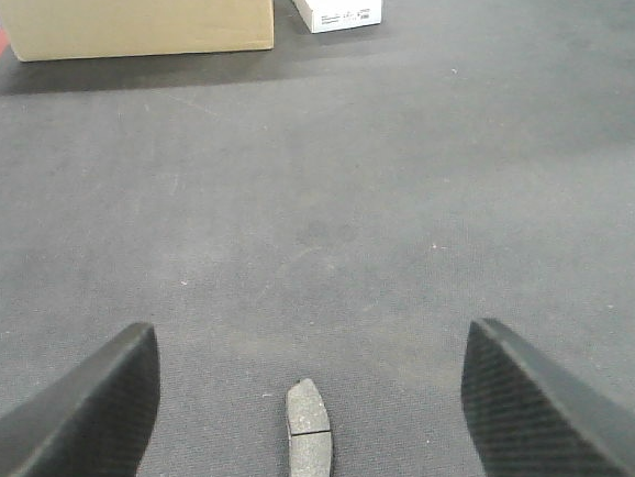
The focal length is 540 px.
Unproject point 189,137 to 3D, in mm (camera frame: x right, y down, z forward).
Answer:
(-182, -143, 764)

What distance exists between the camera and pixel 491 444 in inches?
4.25

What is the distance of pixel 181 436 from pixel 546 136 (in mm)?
595

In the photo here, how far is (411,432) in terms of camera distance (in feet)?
1.467

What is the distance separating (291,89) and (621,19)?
0.646m

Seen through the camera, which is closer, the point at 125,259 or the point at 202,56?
the point at 125,259

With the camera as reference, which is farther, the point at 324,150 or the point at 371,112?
the point at 371,112

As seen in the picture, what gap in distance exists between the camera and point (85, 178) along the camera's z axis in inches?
27.55

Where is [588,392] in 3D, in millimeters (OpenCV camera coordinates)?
(43, 25, 88)

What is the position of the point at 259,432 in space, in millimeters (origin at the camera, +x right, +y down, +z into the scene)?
(-47, 158, 451)

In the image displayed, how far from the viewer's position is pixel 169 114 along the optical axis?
0.807 m

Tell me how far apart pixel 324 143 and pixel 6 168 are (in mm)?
425

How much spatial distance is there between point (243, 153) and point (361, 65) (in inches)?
11.94

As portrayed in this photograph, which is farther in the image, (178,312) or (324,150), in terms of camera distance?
(324,150)

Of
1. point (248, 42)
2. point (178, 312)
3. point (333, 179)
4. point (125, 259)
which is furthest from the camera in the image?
point (248, 42)

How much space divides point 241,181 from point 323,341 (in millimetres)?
266

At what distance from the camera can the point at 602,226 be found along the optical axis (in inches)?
24.07

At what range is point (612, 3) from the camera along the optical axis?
41.54 inches

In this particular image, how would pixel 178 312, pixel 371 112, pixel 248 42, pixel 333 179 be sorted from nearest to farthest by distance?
pixel 178 312 < pixel 333 179 < pixel 371 112 < pixel 248 42

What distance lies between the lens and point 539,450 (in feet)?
0.293

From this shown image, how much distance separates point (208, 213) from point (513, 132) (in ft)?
1.418

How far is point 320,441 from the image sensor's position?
1.413 ft

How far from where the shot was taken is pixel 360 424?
45.3 cm
